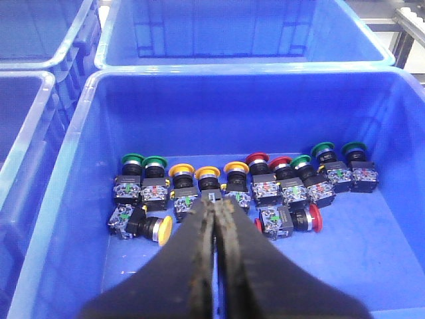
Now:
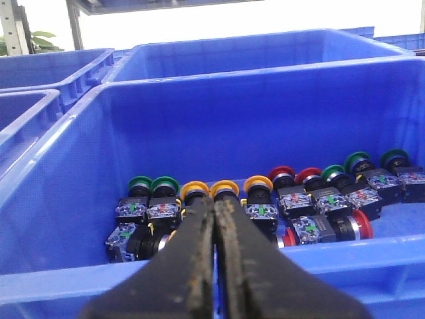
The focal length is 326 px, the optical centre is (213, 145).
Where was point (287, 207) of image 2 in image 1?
[259, 195]
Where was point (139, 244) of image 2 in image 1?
[136, 226]
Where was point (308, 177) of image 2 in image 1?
[279, 166]
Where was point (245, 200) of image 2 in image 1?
[224, 186]
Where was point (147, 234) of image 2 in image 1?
[143, 217]
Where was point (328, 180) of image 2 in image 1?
[295, 168]
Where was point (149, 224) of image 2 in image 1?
[144, 207]
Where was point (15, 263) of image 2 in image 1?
[57, 288]
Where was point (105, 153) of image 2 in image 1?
[103, 143]
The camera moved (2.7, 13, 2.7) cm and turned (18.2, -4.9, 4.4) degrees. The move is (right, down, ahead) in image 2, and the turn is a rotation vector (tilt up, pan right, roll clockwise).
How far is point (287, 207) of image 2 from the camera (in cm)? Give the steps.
Same point in image 1: (259, 195)
Lens distortion: small
Corrected for the turn = (259, 195) rotated by (-18.2, 4.9, -4.4) degrees = (303, 307)
Parallax in y = 307 - 207 = 100 px
Pixels from centre = 307 - 145 = 162 px
Depth = (focal length · move down - pixels from centre · move ahead) / parallax = (326 · 13 - 162 · 2.7) / 100 = (4238 - 437.4) / 100 = 3800.6 / 100 = 38.0 cm
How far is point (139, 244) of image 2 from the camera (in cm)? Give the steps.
Same point in image 1: (136, 226)
Lens distortion: small
Corrected for the turn = (136, 226) rotated by (-18.2, 4.9, -4.4) degrees = (168, 353)
Parallax in y = 353 - 244 = 109 px
Pixels from centre = 353 - 145 = 208 px
Depth = (focal length · move down - pixels from centre · move ahead) / parallax = (326 · 13 - 208 · 2.7) / 109 = (4238 - 561.6) / 109 = 3676.4 / 109 = 33.7 cm
